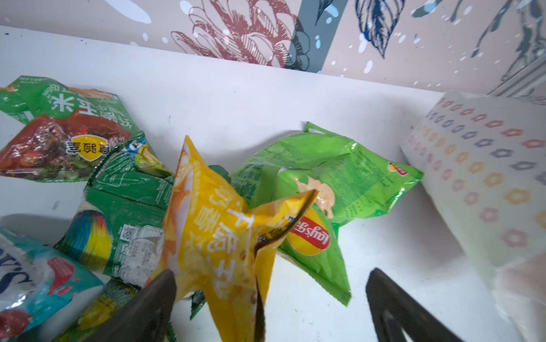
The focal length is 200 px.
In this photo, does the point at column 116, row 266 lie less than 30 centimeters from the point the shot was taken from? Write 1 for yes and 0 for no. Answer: 1
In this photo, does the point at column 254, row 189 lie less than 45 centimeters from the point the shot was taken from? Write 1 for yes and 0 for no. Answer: 1
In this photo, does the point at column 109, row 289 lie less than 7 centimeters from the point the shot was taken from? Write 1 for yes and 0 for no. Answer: 0
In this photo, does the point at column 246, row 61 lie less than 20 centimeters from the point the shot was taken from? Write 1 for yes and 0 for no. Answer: 0
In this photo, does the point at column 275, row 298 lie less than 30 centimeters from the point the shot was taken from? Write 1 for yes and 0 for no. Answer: 1
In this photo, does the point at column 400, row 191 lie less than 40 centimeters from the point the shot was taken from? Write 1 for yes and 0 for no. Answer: 1
